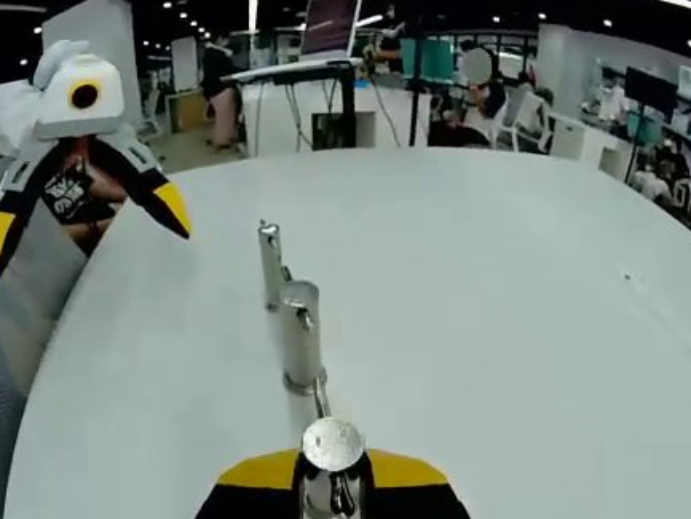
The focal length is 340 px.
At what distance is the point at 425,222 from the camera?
1.222ft

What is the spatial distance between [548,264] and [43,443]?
455 millimetres

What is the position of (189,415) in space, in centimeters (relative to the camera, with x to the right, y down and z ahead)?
(-8.7, 8.6, 16.2)

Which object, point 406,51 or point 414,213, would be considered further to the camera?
point 406,51

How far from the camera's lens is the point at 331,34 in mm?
687

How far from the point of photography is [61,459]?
12.0 centimetres

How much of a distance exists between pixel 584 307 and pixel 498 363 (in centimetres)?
13.2

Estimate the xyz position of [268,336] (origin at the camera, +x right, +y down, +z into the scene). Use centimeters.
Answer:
(-5.1, 5.1, 21.9)

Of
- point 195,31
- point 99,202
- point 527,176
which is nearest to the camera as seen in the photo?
point 527,176

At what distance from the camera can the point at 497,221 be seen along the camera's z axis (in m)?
0.391

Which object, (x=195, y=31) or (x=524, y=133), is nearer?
(x=524, y=133)

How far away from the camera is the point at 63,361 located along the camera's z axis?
0.183 metres

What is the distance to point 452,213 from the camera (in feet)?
1.313

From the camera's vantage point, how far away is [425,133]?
2139 millimetres

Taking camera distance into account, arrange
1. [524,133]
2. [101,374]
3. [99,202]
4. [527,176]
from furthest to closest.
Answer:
[524,133] → [99,202] → [527,176] → [101,374]

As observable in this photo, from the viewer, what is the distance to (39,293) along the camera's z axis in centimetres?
22.8

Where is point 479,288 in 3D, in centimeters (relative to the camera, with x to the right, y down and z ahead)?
(11.3, 2.2, 27.2)

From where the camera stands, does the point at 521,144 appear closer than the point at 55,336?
No

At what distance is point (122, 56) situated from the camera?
3.034 metres

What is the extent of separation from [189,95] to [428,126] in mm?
3947

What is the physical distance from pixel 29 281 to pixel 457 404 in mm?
375

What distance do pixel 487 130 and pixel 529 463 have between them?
2.526 meters

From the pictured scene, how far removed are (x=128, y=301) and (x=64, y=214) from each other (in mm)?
801
